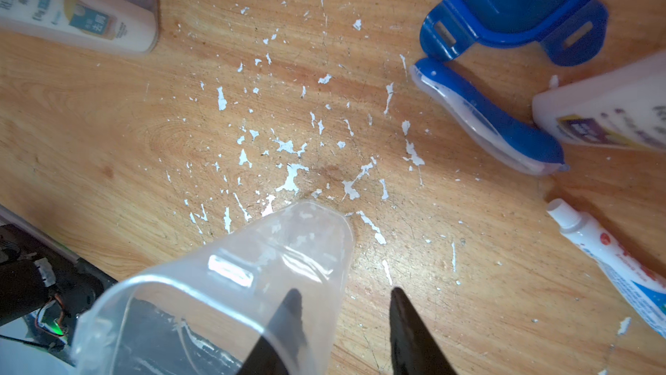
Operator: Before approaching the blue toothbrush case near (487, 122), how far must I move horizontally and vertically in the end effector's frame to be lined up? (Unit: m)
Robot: To center the blue toothbrush case near (487, 122) on the tool axis, the gripper moves 0.086 metres right and 0.039 metres up.
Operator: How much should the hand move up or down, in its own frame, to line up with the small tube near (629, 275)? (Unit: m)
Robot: In the gripper frame, the vertical correction needed to align with the small tube near (629, 275) is 0.027 metres down.
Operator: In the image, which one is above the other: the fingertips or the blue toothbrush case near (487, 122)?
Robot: In the image, the blue toothbrush case near (487, 122) is above the fingertips.
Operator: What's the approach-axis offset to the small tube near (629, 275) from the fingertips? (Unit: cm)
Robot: About 3.6 centimetres, forward only.
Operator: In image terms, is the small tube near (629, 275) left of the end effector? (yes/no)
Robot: no
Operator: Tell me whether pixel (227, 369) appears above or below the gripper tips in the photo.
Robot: In the photo, pixel (227, 369) is below the gripper tips.
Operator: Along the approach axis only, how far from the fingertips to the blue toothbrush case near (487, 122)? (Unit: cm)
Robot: About 8.6 centimetres, forward only.
